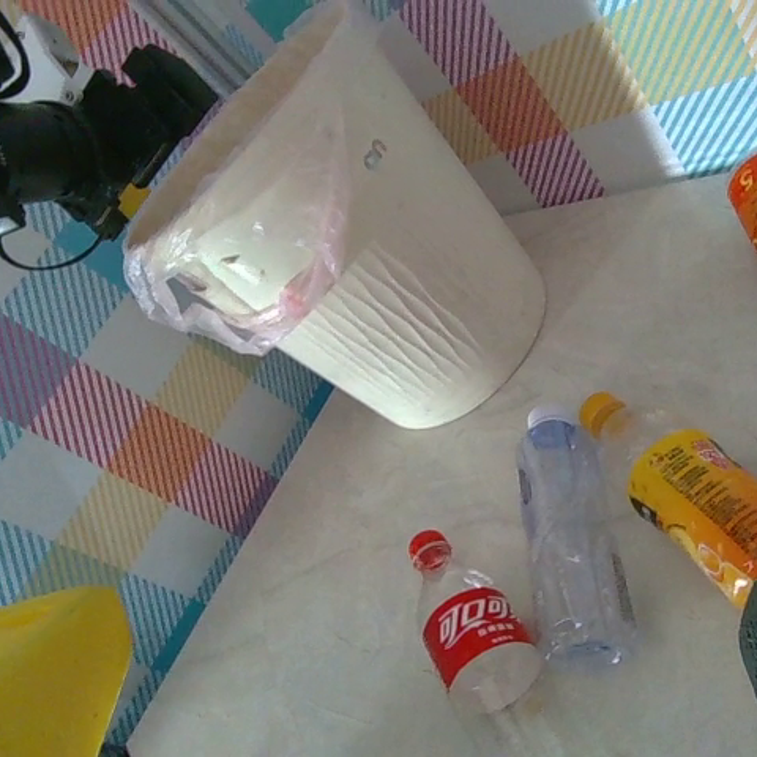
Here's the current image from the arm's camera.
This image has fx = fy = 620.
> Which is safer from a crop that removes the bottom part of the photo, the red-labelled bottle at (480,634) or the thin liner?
the thin liner
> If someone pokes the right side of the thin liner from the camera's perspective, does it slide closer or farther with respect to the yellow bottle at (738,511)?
farther
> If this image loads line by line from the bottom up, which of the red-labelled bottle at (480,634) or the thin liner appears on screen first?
the red-labelled bottle
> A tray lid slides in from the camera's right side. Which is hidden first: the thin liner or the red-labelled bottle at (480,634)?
the red-labelled bottle
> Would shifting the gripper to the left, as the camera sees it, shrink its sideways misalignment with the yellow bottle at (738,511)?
no
